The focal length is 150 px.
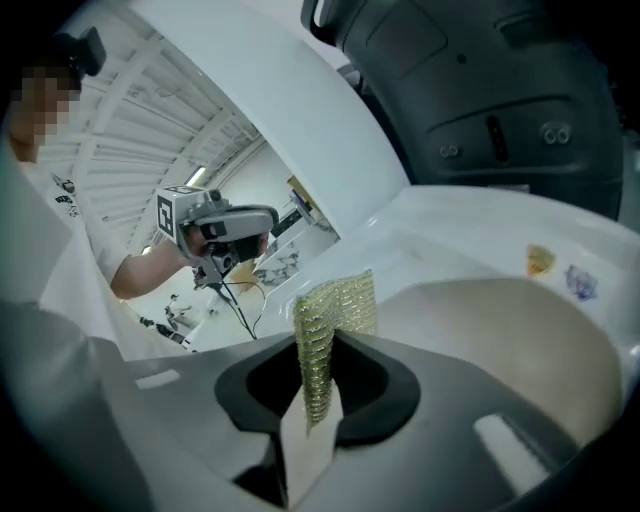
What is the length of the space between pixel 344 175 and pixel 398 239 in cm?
20.3

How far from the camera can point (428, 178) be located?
0.345 m

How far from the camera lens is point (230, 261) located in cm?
22.5

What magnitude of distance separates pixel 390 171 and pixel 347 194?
0.139 m

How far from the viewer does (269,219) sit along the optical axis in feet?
0.551

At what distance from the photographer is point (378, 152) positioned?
0.332m

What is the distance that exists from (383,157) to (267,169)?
11.143ft

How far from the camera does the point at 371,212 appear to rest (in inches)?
15.48

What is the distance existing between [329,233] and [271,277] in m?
0.358

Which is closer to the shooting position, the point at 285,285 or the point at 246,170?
the point at 285,285

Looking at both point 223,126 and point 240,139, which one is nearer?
point 223,126

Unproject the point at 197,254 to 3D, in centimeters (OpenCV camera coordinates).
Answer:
(-18.3, 0.0, 18.9)

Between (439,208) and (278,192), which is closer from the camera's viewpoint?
(439,208)

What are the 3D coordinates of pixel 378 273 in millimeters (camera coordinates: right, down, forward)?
(122, 40, 302)

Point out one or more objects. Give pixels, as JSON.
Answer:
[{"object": "thin gold-green mesh scrubber", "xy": [335, 306]}]

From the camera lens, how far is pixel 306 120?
285 mm

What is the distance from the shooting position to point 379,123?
33.2 centimetres

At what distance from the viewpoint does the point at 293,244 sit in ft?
2.271
